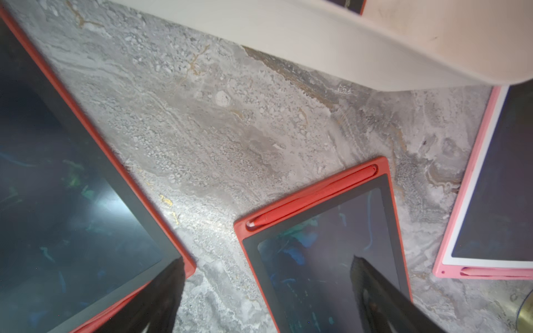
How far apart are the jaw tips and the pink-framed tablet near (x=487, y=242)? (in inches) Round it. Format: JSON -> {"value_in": 11}
